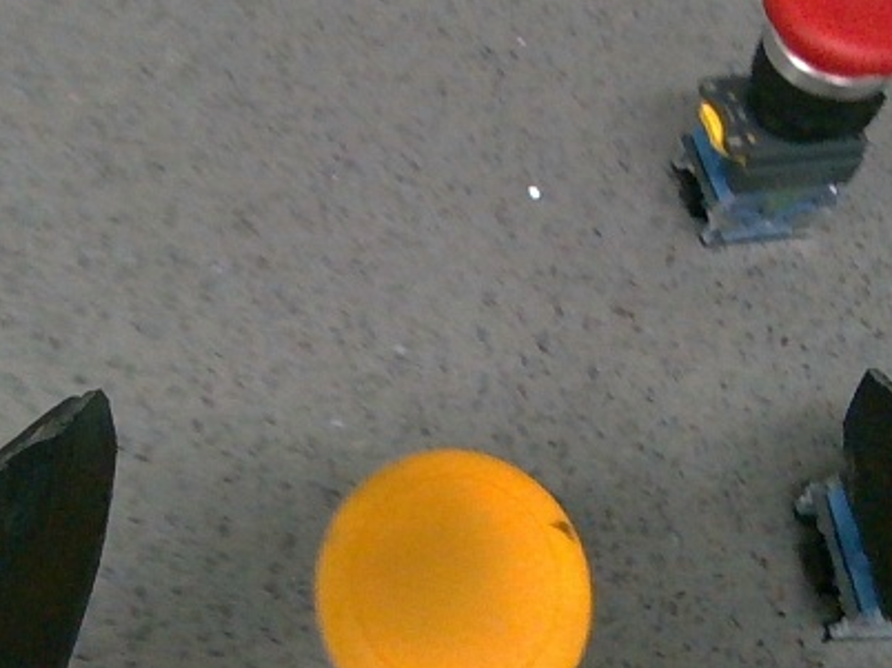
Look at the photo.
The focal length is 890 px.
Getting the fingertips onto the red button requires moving 94 millimeters right, 15 millimeters up and 113 millimeters forward.
